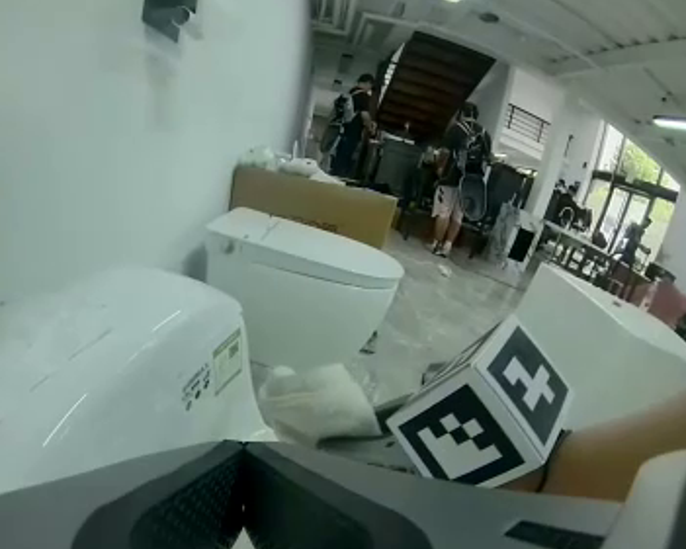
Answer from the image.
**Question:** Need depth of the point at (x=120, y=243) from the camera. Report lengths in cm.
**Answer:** 53.8

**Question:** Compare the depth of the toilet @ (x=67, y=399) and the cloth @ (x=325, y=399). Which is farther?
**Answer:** cloth

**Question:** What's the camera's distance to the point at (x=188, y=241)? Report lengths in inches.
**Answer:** 38.3

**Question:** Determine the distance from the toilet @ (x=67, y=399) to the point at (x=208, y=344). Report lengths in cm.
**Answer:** 15.0

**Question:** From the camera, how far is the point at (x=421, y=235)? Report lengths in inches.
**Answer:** 169.8

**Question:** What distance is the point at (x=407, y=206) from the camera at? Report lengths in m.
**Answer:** 4.316

